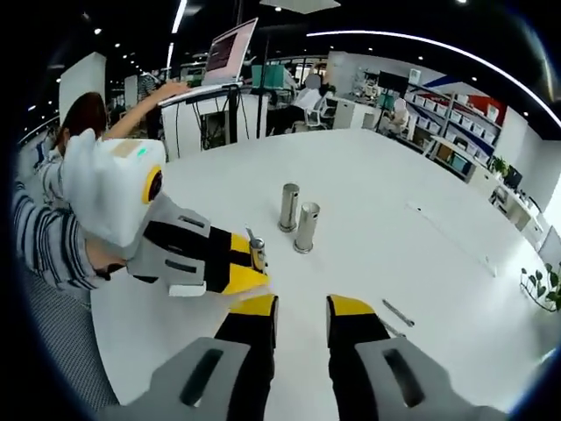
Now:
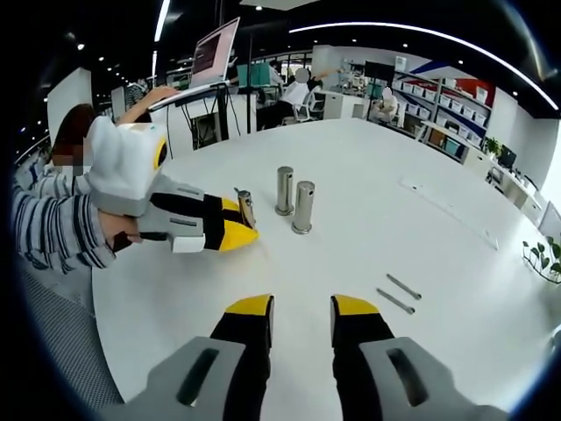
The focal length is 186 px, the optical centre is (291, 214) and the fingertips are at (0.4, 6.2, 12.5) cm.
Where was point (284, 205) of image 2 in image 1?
[287, 222]
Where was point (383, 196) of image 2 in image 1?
[387, 216]
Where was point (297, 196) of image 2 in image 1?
[301, 217]
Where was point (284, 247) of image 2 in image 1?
[285, 267]
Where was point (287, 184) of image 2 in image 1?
[292, 202]
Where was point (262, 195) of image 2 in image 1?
[266, 208]
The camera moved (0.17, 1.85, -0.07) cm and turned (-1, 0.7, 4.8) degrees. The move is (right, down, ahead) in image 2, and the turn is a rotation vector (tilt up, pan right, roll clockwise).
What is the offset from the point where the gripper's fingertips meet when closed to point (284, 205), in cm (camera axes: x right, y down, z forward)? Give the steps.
Match in image 1: (287, 222)
Lens distortion: small
With the camera's turn undone = (287, 222) rotated by (1, -0.7, -4.8) degrees = (285, 219)
Parallax in y = 219 - 205 = 14 px
Pixels from centre = 219 - 214 = 5 px
Depth = (focal length * move down - pixels from centre * move ahead) / parallax = (186 * 1.85 - 5 * (-0.07)) / 14 = (344.1 - (-0.35)) / 14 = 344.45 / 14 = 24.6 cm
Right of the camera = (x - centre x) * depth / focal length = (284 - 291) * 24.6 / 186 = -0.9 cm
Down from the camera = (y - centre y) * depth / focal length = (205 - 214) * 24.6 / 186 = -1.2 cm
Offset = (right, down, depth) - fingertips = (-0.9, -1.2, 24.6) - (0.4, 6.2, 12.5) = (-1.3, -7.4, 12.1) cm
Between the fingers? no
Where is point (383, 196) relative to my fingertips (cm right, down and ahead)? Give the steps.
Match in image 1: (387, 216)
Lens distortion: too large to triangulate
Depth by eye ~ 30.7 cm
Right of the camera ~ 16.6 cm
Down from the camera ~ -3.3 cm
Offset = (right, down, depth) - fingertips = (16.6, -3.3, 30.7) - (0.4, 6.2, 12.5) = (16.2, -9.5, 18.2) cm
Between the fingers? no
